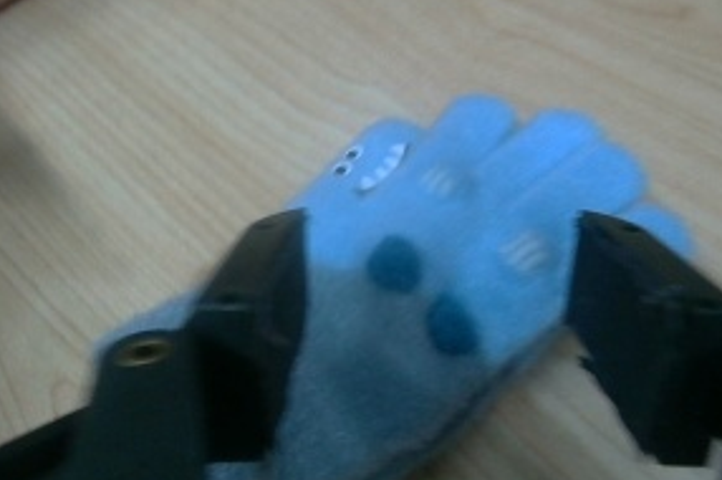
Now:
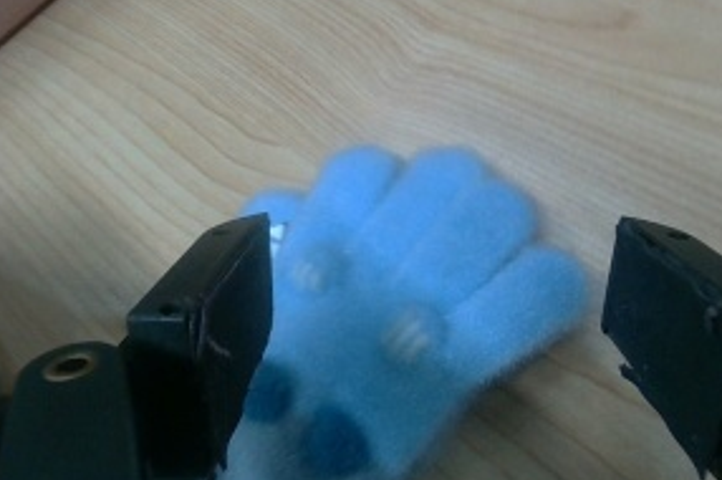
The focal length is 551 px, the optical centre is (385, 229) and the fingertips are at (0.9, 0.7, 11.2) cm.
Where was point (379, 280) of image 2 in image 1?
[500, 204]
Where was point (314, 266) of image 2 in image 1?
[447, 176]
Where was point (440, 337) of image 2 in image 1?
[556, 258]
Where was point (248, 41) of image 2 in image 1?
out of view
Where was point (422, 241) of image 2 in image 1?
[544, 180]
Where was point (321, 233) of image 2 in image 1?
[449, 155]
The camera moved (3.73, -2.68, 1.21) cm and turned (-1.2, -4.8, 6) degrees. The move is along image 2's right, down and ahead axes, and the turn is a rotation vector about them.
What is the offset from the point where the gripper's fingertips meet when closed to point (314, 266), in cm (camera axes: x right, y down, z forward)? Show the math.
Same point in image 1: (447, 176)
Lens distortion: small
With the camera's turn undone = (447, 176) rotated by (1.2, 4.8, -6) degrees = (488, 155)
Shift in x = 488 - 314 = 174 px
Pixels from centre = 488 - 385 = 103 px
Depth = (focal length * move right - pixels from centre * move ahead) / shift = (551 * 3.73 - 103 * 1.21) / 174 = (2055.23 - 124.63) / 174 = 1930.6 / 174 = 11.1 cm
Right of the camera = (x - centre x) * depth / focal length = (314 - 385) * 11.1 / 551 = -1.4 cm
Down from the camera = (y - centre y) * depth / focal length = (266 - 229) * 11.1 / 551 = 0.7 cm
From the fingertips = (right, down, depth) - fingertips = (-1.4, 0.7, 11.1) - (0.9, 0.7, 11.2) = (-2.3, 0.0, -0.1) cm
Between the fingers? maybe
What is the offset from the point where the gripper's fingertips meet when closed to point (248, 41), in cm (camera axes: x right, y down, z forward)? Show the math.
Same point in image 1: out of view, so can't triangulate
Estimated depth ~ 20.1 cm
Right of the camera = (x - centre x) * depth / focal length = (248 - 385) * 20.1 / 551 = -5.0 cm
Down from the camera = (y - centre y) * depth / focal length = (41 - 229) * 20.1 / 551 = -6.9 cm
From the fingertips = (right, down, depth) - fingertips = (-5.0, -6.9, 20.1) - (0.9, 0.7, 11.2) = (-5.9, -7.6, 8.9) cm
Between the fingers? no
